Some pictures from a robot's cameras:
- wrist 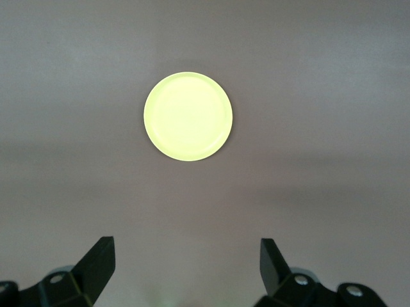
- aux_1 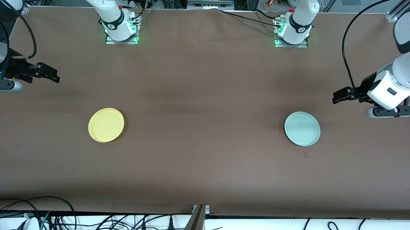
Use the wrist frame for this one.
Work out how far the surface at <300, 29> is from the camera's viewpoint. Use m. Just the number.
0.487
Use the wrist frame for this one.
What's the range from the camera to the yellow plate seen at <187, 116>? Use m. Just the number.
0.523
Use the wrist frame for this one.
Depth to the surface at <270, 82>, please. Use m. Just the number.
0.510
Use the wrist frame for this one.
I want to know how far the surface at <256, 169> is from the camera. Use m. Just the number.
0.552
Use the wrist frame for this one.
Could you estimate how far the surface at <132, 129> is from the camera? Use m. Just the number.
0.537
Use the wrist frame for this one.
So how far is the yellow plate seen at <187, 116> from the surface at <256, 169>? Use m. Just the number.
0.191
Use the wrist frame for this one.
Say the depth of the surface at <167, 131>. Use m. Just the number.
0.531
